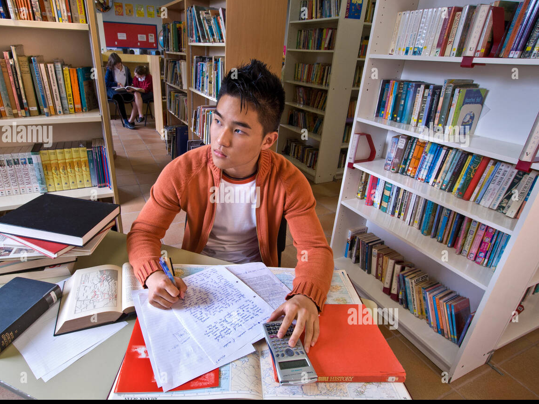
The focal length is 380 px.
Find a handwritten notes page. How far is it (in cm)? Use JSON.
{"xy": [173, 346], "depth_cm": 79.0}
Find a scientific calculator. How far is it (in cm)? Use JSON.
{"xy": [288, 357], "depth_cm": 76.3}
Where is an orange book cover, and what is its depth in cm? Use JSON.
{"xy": [352, 348], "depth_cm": 81.1}
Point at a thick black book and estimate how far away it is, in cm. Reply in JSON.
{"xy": [1, 317], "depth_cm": 82.5}
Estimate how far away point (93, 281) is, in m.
0.96
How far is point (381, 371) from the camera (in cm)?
75.5
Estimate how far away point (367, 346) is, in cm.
81.4
